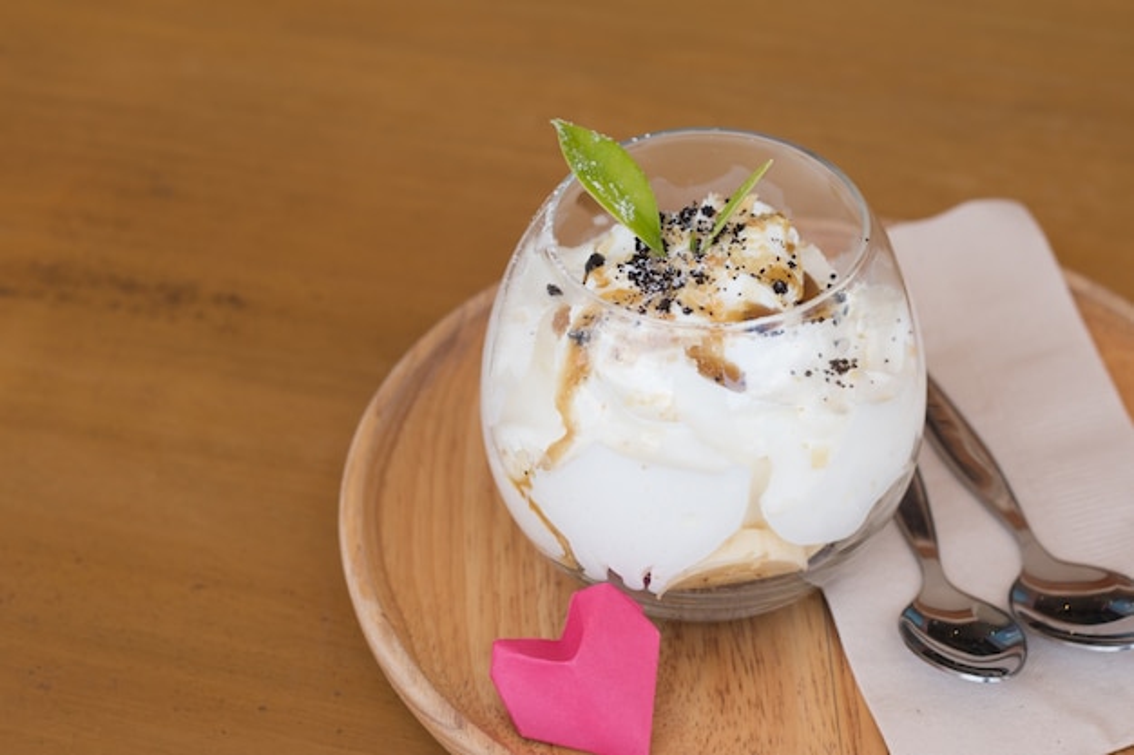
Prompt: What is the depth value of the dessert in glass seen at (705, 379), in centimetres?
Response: Estimated at 39.3 centimetres.

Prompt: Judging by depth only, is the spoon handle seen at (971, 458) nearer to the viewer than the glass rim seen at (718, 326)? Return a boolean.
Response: false

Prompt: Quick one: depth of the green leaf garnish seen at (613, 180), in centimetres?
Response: It's roughly 41.6 centimetres from the lens.

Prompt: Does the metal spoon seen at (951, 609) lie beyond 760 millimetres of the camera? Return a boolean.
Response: false

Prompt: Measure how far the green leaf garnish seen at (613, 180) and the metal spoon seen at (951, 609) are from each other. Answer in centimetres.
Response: Around 11.6 centimetres.

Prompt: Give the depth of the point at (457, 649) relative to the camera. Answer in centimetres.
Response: I'd say 43.5 centimetres.

